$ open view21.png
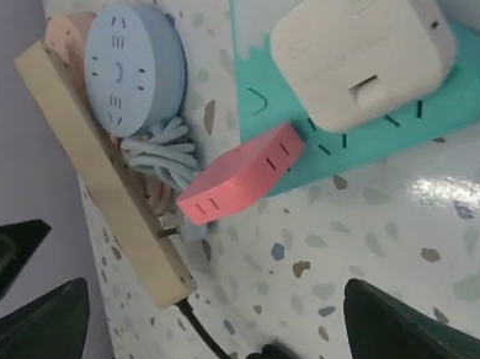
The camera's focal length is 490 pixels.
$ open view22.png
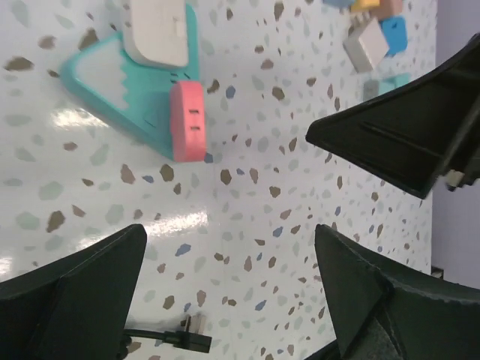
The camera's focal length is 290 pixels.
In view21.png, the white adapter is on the right.
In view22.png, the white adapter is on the left.
